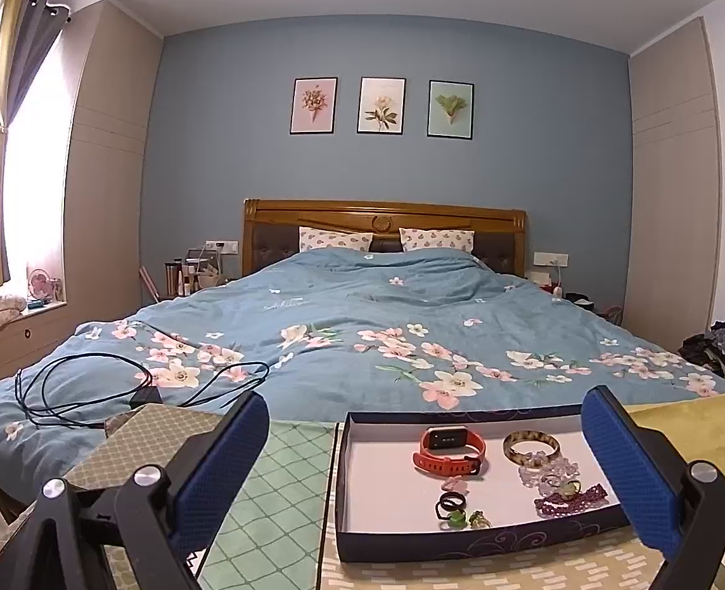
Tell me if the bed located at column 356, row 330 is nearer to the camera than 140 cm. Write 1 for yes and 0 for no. 1
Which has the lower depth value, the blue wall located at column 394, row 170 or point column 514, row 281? point column 514, row 281
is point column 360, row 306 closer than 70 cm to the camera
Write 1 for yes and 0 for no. 0
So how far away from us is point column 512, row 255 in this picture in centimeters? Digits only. 230
